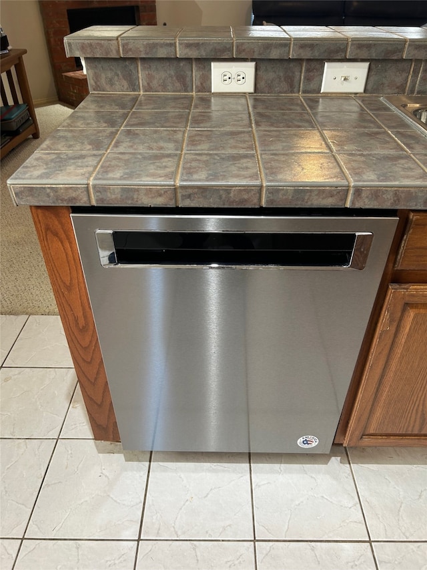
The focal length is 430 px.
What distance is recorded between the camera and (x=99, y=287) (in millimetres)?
912

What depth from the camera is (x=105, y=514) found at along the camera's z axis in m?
1.20

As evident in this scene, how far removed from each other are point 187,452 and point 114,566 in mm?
362

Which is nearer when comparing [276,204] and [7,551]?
[276,204]

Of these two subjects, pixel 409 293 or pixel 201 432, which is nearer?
pixel 409 293

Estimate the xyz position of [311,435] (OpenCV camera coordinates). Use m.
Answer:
(0.28, 0.43, 1.21)

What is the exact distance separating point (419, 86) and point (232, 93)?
548 millimetres

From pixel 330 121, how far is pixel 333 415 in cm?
77

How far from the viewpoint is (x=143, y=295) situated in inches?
36.0

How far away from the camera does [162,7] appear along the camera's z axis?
4660mm

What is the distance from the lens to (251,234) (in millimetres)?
825

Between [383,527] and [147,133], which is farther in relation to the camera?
[383,527]

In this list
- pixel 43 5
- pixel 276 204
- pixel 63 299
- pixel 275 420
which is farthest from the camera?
pixel 43 5

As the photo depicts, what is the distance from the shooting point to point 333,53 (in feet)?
3.90

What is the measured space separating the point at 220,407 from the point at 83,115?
0.85 metres

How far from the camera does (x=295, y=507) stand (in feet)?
3.99

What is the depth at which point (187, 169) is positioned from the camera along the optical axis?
820mm

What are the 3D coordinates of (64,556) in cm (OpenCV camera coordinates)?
(-39, 71, 111)

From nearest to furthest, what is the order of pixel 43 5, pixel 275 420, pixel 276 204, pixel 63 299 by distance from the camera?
pixel 276 204 < pixel 63 299 < pixel 275 420 < pixel 43 5

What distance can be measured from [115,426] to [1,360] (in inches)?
28.1

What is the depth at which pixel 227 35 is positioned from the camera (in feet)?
3.99

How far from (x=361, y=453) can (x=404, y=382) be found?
408 mm

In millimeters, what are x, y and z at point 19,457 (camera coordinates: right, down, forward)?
(-611, 541, 1338)
